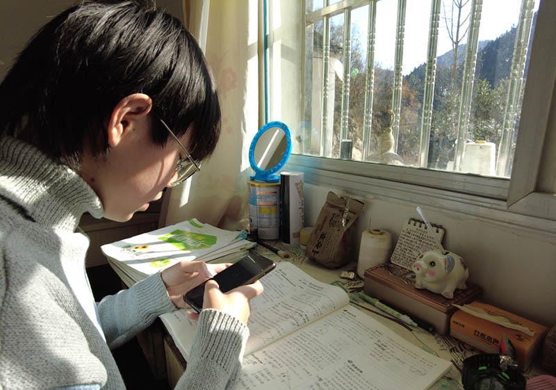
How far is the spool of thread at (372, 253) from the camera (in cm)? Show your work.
Opposite edges: (370, 229), (363, 278)
True size across the view ≈ 11.2 cm
Size in the image = √((370 - 363)² + (278 - 229)²) = 49 px
Focal length ≈ 320 px
Depth = focal length · true size / size in the image = 320 · 11.2 / 49 = 73.1 cm
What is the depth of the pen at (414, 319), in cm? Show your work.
Opposite edges: (388, 306), (435, 328)
True size across the view ≈ 9.0 cm
Size in the image = √((435 - 388)² + (328 - 306)²) = 52 px
Depth = focal length · true size / size in the image = 320 · 9.0 / 52 = 55.4 cm
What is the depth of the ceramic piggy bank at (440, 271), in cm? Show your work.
Opposite edges: (413, 271), (468, 271)
True size across the view ≈ 9.9 cm
Size in the image = 468 - 413 = 55 px
Depth = focal length · true size / size in the image = 320 · 9.9 / 55 = 57.6 cm
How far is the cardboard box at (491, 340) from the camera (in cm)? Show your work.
Opposite edges: (453, 312), (537, 351)
True size across the view ≈ 14.4 cm
Size in the image = √((537 - 453)² + (351 - 312)²) = 93 px
Depth = focal length · true size / size in the image = 320 · 14.4 / 93 = 49.5 cm
